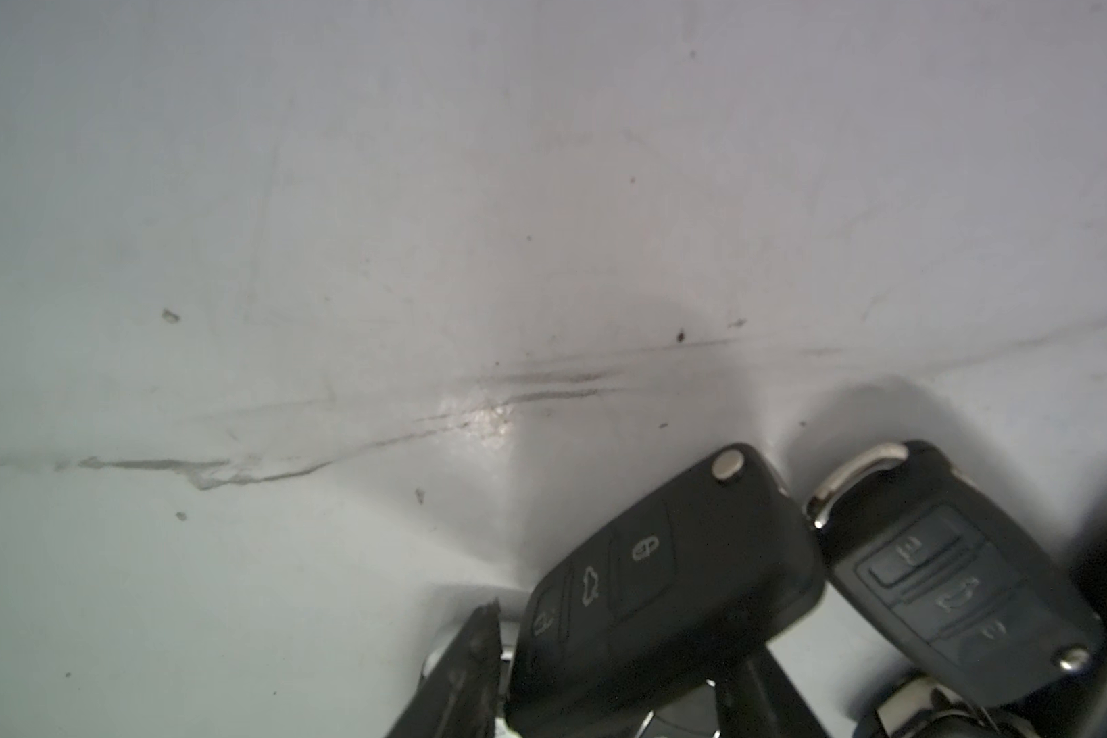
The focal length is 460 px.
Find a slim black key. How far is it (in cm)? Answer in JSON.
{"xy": [950, 578], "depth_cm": 8.8}
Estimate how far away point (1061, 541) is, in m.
0.105
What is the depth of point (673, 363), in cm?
8.8
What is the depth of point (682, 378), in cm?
8.9
